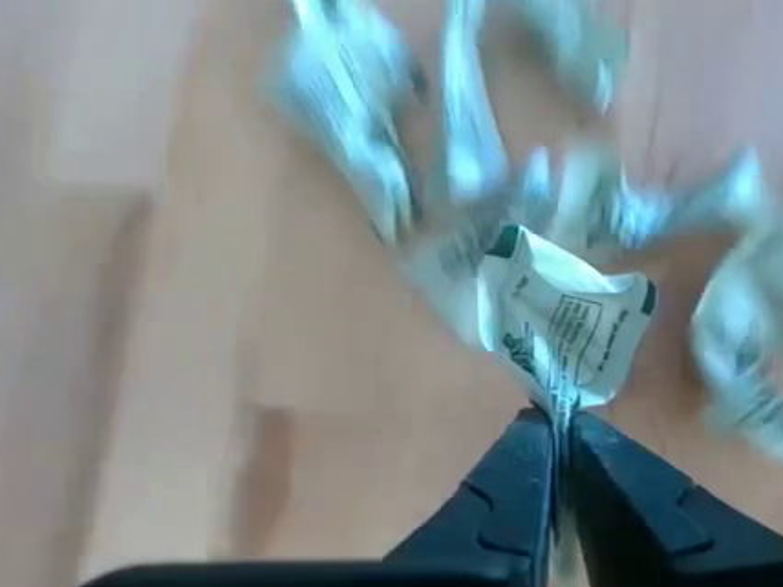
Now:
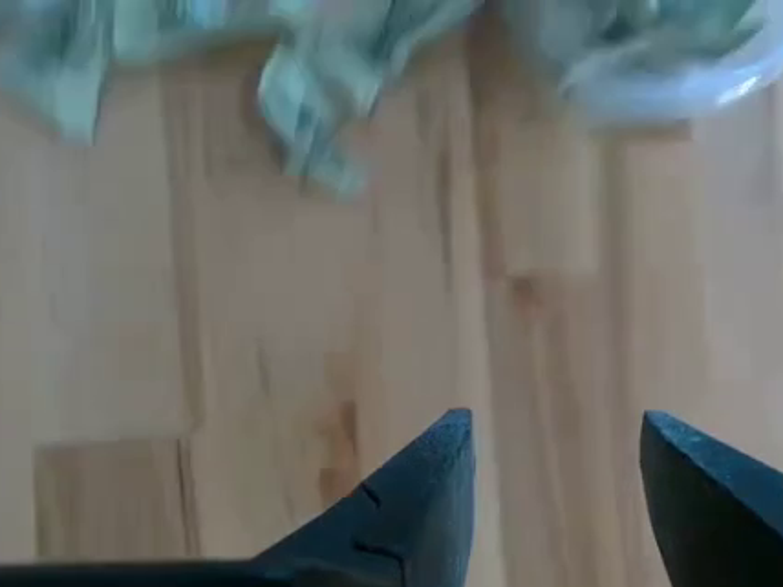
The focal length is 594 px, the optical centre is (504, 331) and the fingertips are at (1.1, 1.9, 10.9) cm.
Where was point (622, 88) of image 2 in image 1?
out of view
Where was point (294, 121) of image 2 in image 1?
[726, 365]
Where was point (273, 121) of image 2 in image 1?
[699, 364]
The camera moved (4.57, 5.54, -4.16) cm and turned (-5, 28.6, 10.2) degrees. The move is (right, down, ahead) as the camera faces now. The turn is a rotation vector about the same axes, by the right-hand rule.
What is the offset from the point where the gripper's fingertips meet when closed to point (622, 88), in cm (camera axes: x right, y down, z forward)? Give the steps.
Same point in image 1: out of view, so can't triangulate
Depth by eye ≈ 21.5 cm
Right of the camera = (x − centre x) × depth / focal length = (622 − 504) × 21.5 / 594 = 4.3 cm
Down from the camera = (y − centre y) × depth / focal length = (88 − 331) × 21.5 / 594 = -8.8 cm
From the fingertips = (right, down, depth) − fingertips = (4.3, -8.8, 21.5) − (1.1, 1.9, 10.9) = (3.2, -10.7, 10.6) cm
Between the fingers? no
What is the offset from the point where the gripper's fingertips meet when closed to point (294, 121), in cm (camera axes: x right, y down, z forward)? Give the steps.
Same point in image 1: (726, 365)
Lens distortion: small
With the camera's turn undone = (726, 365) rotated by (5, -28.6, -10.2) degrees = (419, 300)
Disparity in y = 300 − 121 = 179 px
Pixels from centre = 300 − 331 = -31 px
Depth = (focal length × move down − pixels from centre × move ahead) / disparity = (594 × 5.54 − (-31) × (-4.16)) / 179 = (3290.76 − 128.96) / 179 = 3161.8 / 179 = 17.7 cm
Right of the camera = (x − centre x) × depth / focal length = (294 − 504) × 17.7 / 594 = -6.3 cm
Down from the camera = (y − centre y) × depth / focal length = (121 − 331) × 17.7 / 594 = -6.3 cm
From the fingertips = (right, down, depth) − fingertips = (-6.3, -6.3, 17.7) − (1.1, 1.9, 10.9) = (-7.4, -8.2, 6.8) cm
Between the fingers? no
